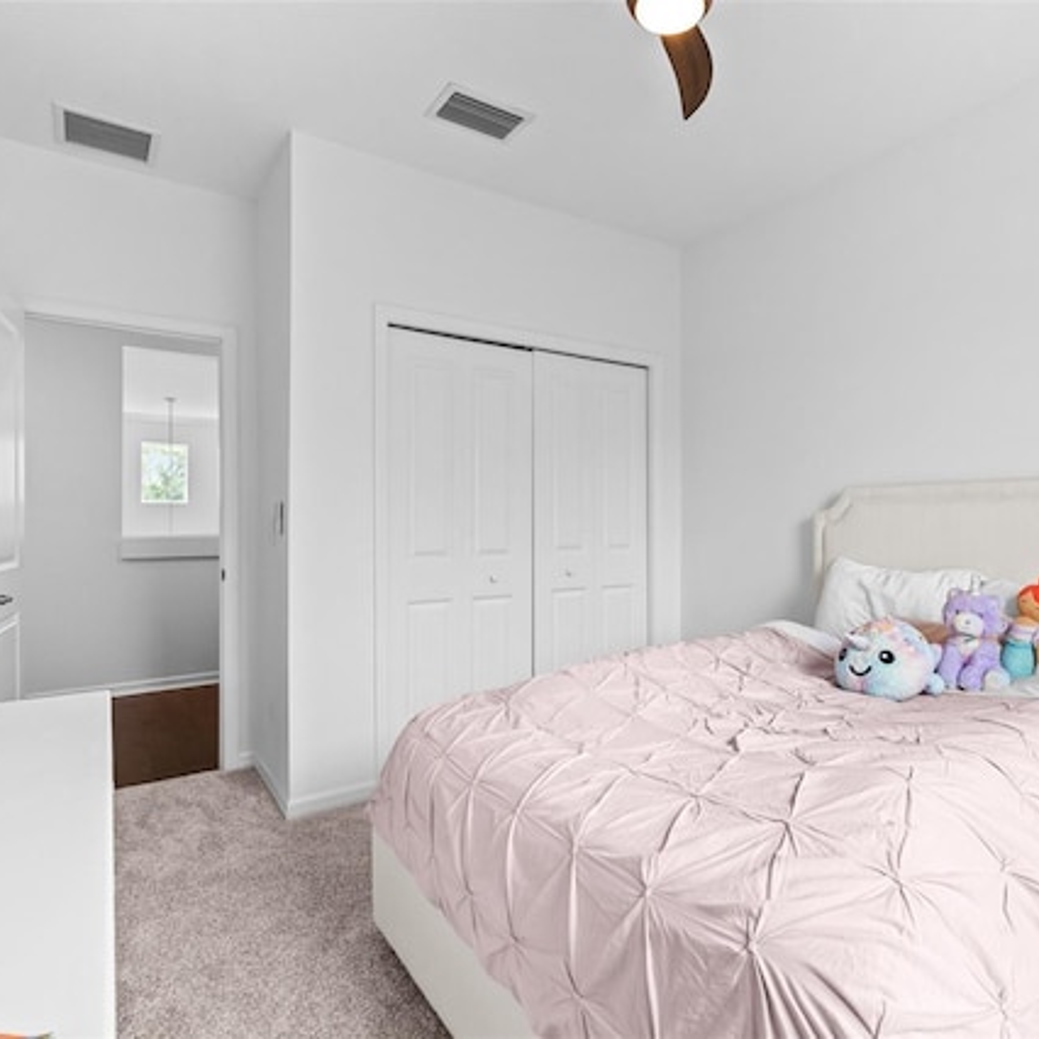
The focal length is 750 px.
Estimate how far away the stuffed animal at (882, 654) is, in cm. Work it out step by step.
Edge pixels: (835, 659), (939, 659)
Actual span ~ 29.3 cm
Apparent span = 939 - 835 = 104 px
Distance from the camera = focal length * actual span / apparent span = 750 * 29.3 / 104 = 211.3 cm
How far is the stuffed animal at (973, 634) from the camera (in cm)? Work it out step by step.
Edge pixels: (972, 589), (972, 691)
Actual span ~ 29.9 cm
Apparent span = 691 - 589 = 102 px
Distance from the camera = focal length * actual span / apparent span = 750 * 29.9 / 102 = 219.9 cm
